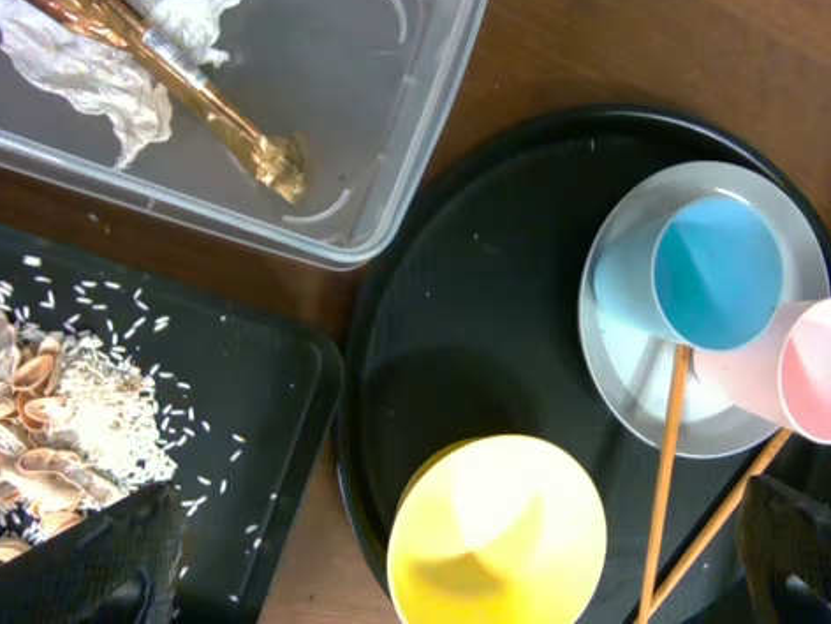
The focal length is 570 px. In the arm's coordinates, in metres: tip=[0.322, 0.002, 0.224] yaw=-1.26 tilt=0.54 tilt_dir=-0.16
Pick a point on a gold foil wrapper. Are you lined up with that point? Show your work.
Gold foil wrapper: pixel (189, 85)
Where the gripper would land: (354, 375)
Gap right in the picture ≈ -0.080 m
Gap up in the picture ≈ 0.136 m
Picture right, in the arm's axes = (cos(yaw), sin(yaw)) = (cos(-1.26), sin(-1.26)) = (0.306, -0.952)
Picture up, in the arm's axes = (-sin(yaw), cos(yaw)) = (0.952, 0.306)
Move = gap right × picture right + gap up × picture up = -0.080 × (0.306, -0.952) + 0.136 × (0.952, 0.306) = (0.105, 0.118) m
Target = tip + move = (0.322, 0.002) + (0.105, 0.118) = (0.427, 0.120) m
Distance to move = √(0.105² + 0.118²) = 0.158 m
Lined up (within 0.02 m)? 0.158 ≥ 0.02, so no
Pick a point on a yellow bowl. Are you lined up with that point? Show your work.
Yellow bowl: pixel (497, 534)
Where the gripper would land: (354, 375)
Gap right in the picture ≈ 0.085 m
Gap up in the picture ≈ -0.098 m
Picture right, in the arm's axes = (cos(yaw), sin(yaw)) = (cos(-1.26), sin(-1.26)) = (0.306, -0.952)
Picture up, in the arm's axes = (-sin(yaw), cos(yaw)) = (0.952, 0.306)
Move = gap right × picture right + gap up × picture up = 0.085 × (0.306, -0.952) + (-0.098) × (0.952, 0.306) = (-0.067, -0.111) m
Target = tip + move = (0.322, 0.002) + (-0.067, -0.111) = (0.255, -0.109) m
Distance to move = √((-0.067)² + (-0.111)²) = 0.130 m
Lined up (within 0.02 m)? 0.130 ≥ 0.02, so no
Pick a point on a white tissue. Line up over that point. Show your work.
White tissue: pixel (74, 67)
Where the gripper would land: (354, 375)
Gap right in the picture ≈ -0.137 m
Gap up in the picture ≈ 0.150 m
Picture right, in the arm's axes = (cos(yaw), sin(yaw)) = (cos(-1.26), sin(-1.26)) = (0.306, -0.952)
Picture up, in the arm's axes = (-sin(yaw), cos(yaw)) = (0.952, 0.306)
Move = gap right × picture right + gap up × picture up = -0.137 × (0.306, -0.952) + 0.150 × (0.952, 0.306) = (0.101, 0.176) m
Target = tip + move = (0.322, 0.002) + (0.101, 0.176) = (0.423, 0.178) m
Distance to move = √(0.101² + 0.176²) = 0.203 m
Lined up already (within 0.02 m)? 0.203 ≥ 0.02, so no
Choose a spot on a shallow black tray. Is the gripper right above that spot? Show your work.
Shallow black tray: pixel (467, 367)
Where the gripper would land: (354, 375)
Gap right in the picture ≈ 0.066 m
Gap up in the picture ≈ 0.003 m
Picture right, in the arm's axes = (cos(yaw), sin(yaw)) = (cos(-1.26), sin(-1.26)) = (0.306, -0.952)
Picture up, in the arm's axes = (-sin(yaw), cos(yaw)) = (0.952, 0.306)
Move = gap right × picture right + gap up × picture up = 0.066 × (0.306, -0.952) + 0.003 × (0.952, 0.306) = (0.023, -0.062) m
Target = tip + move = (0.322, 0.002) + (0.023, -0.062) = (0.345, -0.060) m
Distance to move = √(0.023² + (-0.062)²) = 0.066 m
Lined up (within 0.02 m)? 0.066 ≥ 0.02, so no
